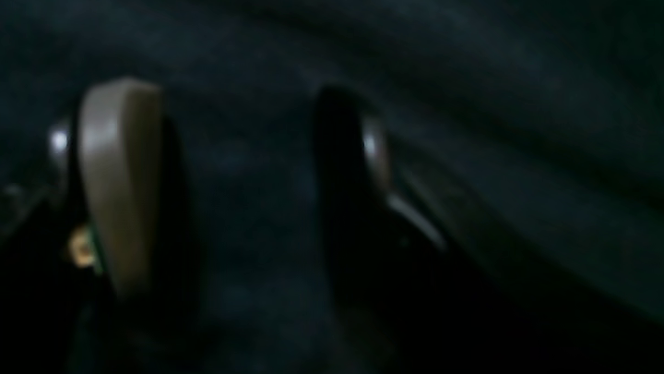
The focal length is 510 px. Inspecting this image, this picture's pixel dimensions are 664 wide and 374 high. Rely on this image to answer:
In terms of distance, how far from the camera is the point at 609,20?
136mm

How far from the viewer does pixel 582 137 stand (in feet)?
0.445

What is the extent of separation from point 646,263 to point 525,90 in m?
0.054

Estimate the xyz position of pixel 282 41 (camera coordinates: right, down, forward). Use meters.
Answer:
(-0.012, -0.036, 0.122)

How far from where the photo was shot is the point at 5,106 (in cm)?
11.2

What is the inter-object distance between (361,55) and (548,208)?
60 mm

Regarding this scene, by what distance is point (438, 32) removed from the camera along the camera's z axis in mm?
126

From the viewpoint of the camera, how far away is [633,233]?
0.142 m

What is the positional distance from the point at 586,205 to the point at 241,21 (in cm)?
9.7

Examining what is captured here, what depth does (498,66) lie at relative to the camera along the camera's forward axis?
0.129 meters

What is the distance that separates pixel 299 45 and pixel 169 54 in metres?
0.032

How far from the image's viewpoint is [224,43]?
4.71 inches

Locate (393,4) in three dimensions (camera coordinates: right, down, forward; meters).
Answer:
(0.014, -0.043, 0.123)

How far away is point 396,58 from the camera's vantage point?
0.411ft

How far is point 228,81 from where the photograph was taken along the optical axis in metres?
0.121

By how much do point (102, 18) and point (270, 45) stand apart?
0.042 m

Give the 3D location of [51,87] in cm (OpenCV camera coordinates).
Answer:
(-6.9, -2.4, 11.4)

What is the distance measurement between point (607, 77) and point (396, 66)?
52mm
